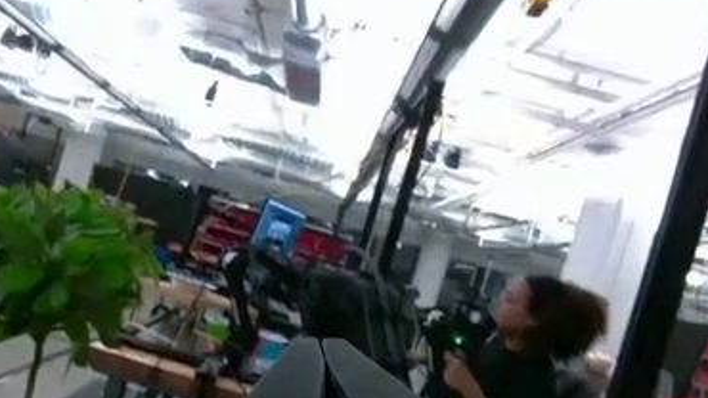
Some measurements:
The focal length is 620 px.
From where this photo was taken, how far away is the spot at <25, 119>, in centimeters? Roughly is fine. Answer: 522 centimeters.
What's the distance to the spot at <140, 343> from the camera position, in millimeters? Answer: 1872 millimeters.
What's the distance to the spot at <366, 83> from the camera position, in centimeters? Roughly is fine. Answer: 533 centimeters.
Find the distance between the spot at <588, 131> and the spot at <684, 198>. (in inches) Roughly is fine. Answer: 183 inches.
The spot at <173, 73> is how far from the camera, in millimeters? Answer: 5408 millimeters.
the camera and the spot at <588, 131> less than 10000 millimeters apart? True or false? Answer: True.
